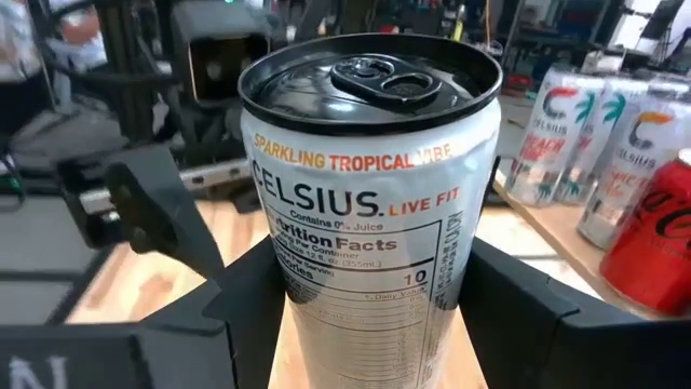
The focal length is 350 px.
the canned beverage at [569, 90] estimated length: 0.152 m
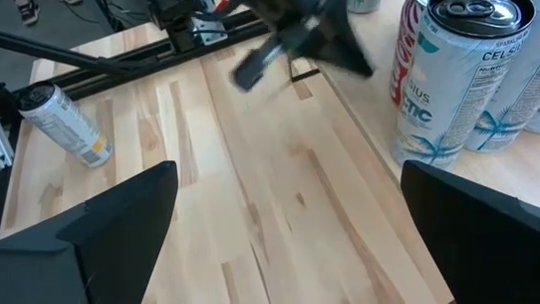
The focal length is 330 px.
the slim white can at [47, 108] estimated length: 0.154 m
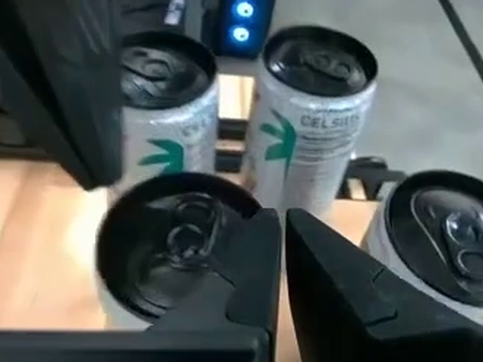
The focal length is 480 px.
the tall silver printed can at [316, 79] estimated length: 0.093 m
